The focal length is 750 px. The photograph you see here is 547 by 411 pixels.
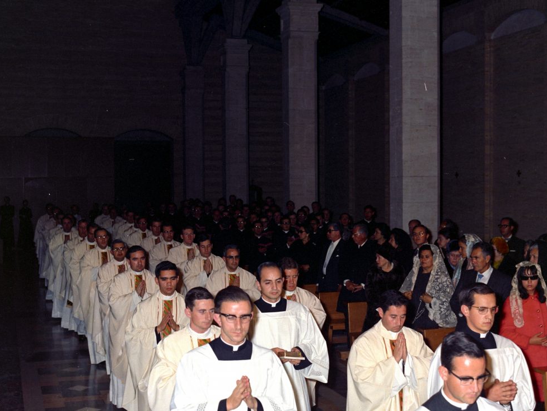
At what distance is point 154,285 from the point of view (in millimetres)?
8129

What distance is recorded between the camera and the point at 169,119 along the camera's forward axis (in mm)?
27232

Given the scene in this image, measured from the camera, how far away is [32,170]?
25.8 meters

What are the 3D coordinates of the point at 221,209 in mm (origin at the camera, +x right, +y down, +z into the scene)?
(-1173, 101, 16895)

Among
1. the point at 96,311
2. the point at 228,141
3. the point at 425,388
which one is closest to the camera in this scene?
the point at 425,388

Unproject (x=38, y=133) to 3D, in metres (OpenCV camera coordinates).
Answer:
(-8.17, -2.51, 26.12)

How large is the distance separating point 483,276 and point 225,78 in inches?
592

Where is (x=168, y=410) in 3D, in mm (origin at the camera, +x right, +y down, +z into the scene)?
(-732, 1421, 5213)

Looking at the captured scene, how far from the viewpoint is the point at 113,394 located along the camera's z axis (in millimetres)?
8147

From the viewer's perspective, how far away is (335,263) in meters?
9.83

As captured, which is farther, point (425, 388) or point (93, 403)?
point (93, 403)

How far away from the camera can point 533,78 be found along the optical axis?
15708 millimetres

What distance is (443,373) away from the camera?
148 inches

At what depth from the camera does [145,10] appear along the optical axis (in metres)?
26.8

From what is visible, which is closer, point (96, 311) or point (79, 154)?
point (96, 311)

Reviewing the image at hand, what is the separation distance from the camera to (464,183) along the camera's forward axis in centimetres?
1834

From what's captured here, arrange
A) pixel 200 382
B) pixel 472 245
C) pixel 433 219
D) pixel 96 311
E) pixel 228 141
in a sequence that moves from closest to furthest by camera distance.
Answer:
pixel 200 382 → pixel 472 245 → pixel 96 311 → pixel 433 219 → pixel 228 141

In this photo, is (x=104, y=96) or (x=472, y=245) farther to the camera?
(x=104, y=96)

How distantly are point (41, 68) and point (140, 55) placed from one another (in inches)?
137

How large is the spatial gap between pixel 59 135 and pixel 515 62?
16.2 meters

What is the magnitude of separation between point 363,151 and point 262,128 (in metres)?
5.40

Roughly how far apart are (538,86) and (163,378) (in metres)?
12.6

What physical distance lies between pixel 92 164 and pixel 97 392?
18755 millimetres
